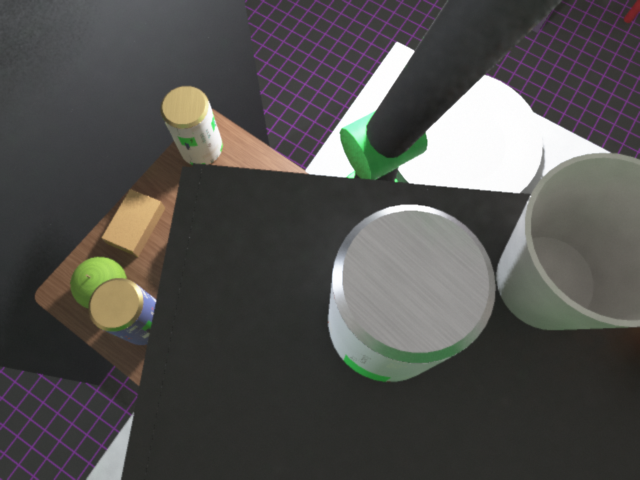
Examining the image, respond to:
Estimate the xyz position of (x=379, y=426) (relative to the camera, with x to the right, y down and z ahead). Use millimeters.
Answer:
(36, 112, 333)

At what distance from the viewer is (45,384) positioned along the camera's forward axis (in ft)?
4.934

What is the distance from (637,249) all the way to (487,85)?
63.2cm

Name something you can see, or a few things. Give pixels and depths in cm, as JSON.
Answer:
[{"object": "can", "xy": [192, 125], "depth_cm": 74.9}, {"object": "cup", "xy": [577, 247], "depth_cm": 36.3}]

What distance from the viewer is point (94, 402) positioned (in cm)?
148.9

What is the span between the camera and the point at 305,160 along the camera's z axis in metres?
1.722

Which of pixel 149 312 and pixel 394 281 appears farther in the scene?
pixel 149 312

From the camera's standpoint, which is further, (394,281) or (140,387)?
(140,387)

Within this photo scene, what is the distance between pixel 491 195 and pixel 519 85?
1.597 meters

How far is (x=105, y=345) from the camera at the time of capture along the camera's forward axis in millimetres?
772

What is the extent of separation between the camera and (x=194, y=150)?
31.82 inches

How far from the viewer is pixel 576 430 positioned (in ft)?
1.093

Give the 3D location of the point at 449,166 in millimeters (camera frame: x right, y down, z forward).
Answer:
(200, -114, 860)

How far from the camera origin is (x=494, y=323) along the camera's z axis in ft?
1.160

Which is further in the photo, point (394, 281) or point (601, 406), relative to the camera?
point (601, 406)

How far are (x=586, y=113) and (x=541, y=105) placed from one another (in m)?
0.143

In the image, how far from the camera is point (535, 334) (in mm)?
351

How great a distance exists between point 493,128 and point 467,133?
0.043 metres
